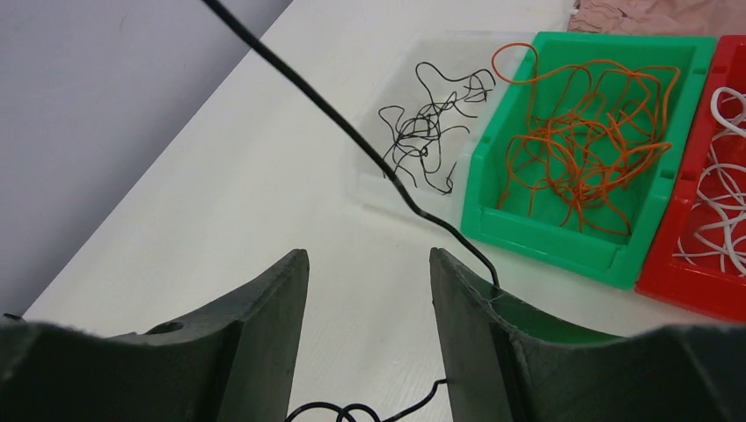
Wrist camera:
The sideways correction needed to align the end effector with the bright green tray at (604, 255) is 15.4 cm right.
To line the gripper up with the red tray at (703, 289), it needs to move 19.5 cm right.
Ignoring sideways offset, the red tray at (703, 289) is ahead of the fingertips along the tool axis by 2.2 cm.
